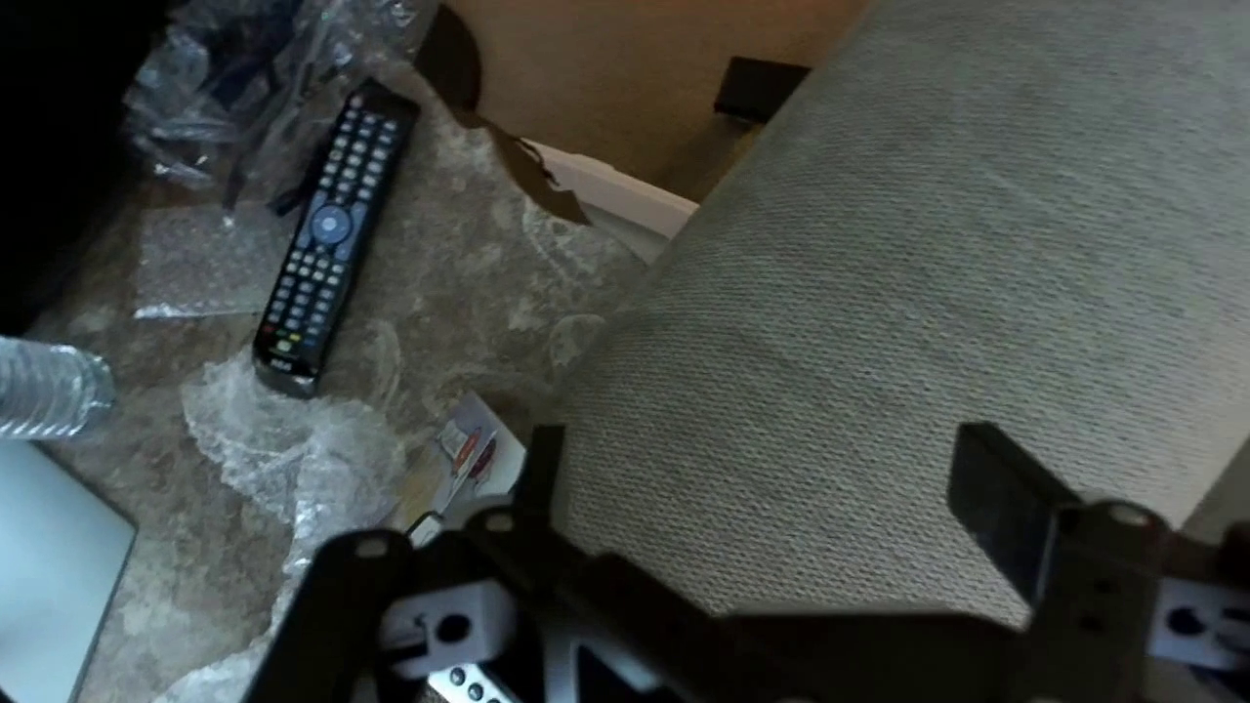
The photo places the black remote at a depth of 478mm.
From the image, the width of the black remote is estimated at 45mm.
